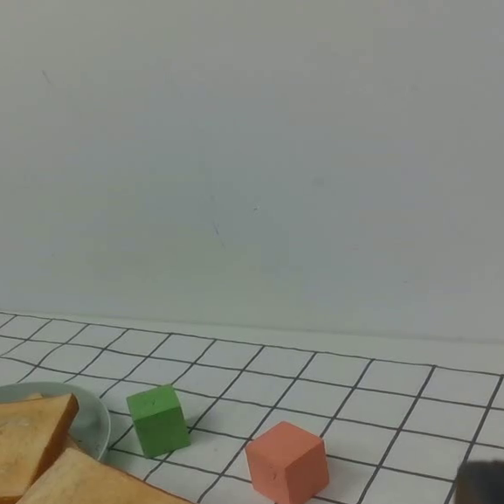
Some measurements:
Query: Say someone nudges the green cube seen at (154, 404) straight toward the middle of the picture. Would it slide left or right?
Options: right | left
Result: right
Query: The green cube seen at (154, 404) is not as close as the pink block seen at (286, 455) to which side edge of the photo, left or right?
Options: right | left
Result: right
